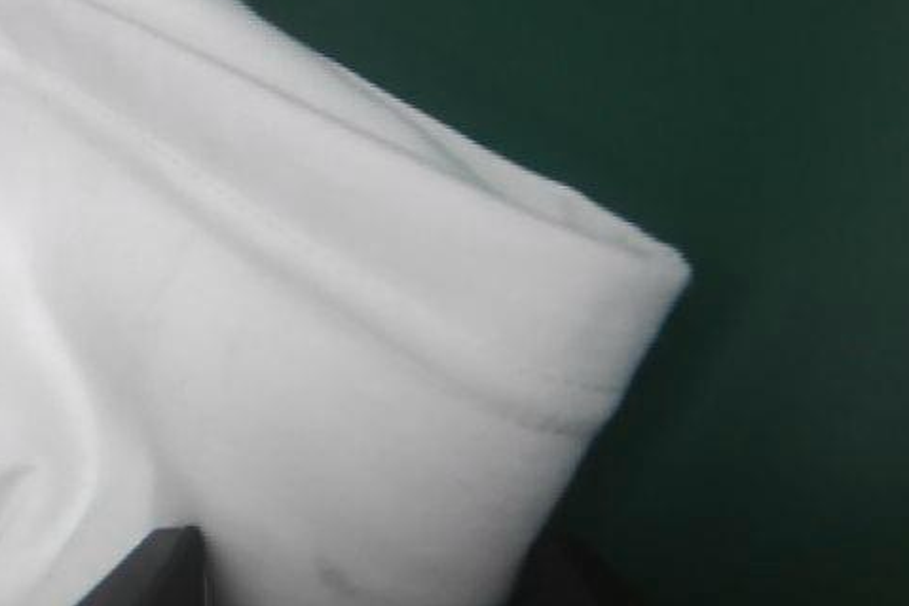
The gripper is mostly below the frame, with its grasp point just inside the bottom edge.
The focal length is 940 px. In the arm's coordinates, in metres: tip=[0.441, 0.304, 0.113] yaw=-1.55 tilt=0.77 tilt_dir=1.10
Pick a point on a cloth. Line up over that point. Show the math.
Cloth: pixel (44, 396)
Spot straight below the gripper: (362, 597)
Error right in the picture ~ -0.054 m
Error up in the picture ~ 0.024 m
Picture right, in the arm's axes = (cos(yaw), sin(yaw)) = (cos(-1.55), sin(-1.55)) = (0.021, -1.000)
Picture up, in the arm's axes = (-sin(yaw), cos(yaw)) = (1.000, 0.021)
Move = error right * picture right + error up * picture up = -0.054 * (0.021, -1.000) + 0.024 * (1.000, 0.021) = (0.023, 0.055) m
Goal = tip + move = (0.441, 0.304) + (0.023, 0.055) = (0.464, 0.359) m
Length of the move = sqrt(0.023**2 + 0.055**2) = 0.060 m
Lined up already (within 0.02 m)? 0.060 >= 0.02, so no
